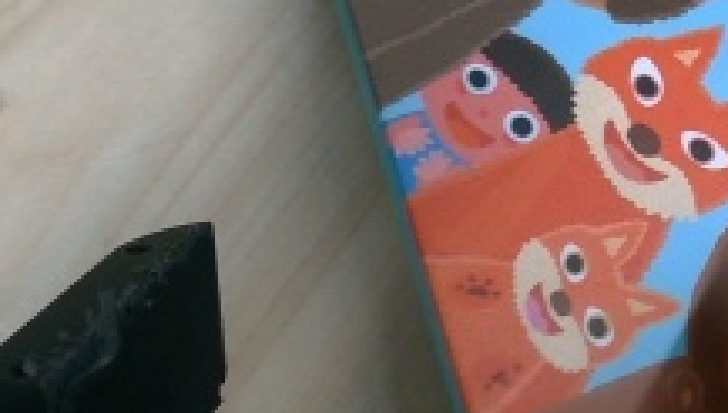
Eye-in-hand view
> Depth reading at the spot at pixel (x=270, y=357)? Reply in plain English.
In this image, the depth of the spot at pixel (x=270, y=357) is roughly 13.5 cm.
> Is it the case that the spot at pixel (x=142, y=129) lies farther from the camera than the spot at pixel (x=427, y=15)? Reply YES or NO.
YES.
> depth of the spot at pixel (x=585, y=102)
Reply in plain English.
In camera coordinates, the spot at pixel (x=585, y=102) has a depth of 10.9 cm.
